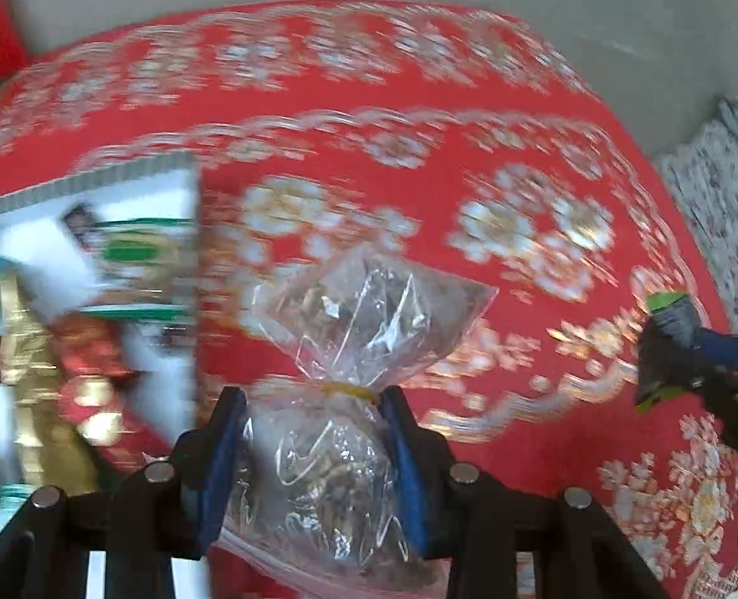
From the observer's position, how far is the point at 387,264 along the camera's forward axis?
0.121m

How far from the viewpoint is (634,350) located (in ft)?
0.833

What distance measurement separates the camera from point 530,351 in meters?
0.242

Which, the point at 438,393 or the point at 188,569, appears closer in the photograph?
the point at 188,569

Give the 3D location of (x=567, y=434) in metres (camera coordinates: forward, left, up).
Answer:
(0.221, -0.131, -0.085)

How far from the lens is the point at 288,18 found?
40.7 centimetres

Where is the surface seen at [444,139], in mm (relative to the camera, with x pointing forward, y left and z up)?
(321, -69, 139)

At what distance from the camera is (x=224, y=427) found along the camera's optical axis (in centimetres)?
9.1

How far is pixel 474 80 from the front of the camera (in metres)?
0.377

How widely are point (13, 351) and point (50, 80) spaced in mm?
418

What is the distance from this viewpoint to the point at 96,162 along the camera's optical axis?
26.7cm

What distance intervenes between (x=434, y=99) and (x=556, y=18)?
0.464 meters

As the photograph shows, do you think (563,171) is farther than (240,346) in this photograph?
Yes

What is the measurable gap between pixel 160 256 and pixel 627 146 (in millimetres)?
497

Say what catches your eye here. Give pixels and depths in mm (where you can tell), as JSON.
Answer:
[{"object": "yellow rubber band", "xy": [348, 390]}, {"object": "gold foil packet", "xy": [28, 368], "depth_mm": 156}, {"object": "white ribbed tray", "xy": [162, 176], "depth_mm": 239}, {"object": "green-trimmed packet", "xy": [137, 253], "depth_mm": 198}, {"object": "red tabletop", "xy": [444, 163], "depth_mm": 306}]

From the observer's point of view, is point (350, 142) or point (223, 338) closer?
point (223, 338)

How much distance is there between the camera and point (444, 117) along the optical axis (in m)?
0.336

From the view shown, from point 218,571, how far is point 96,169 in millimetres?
268
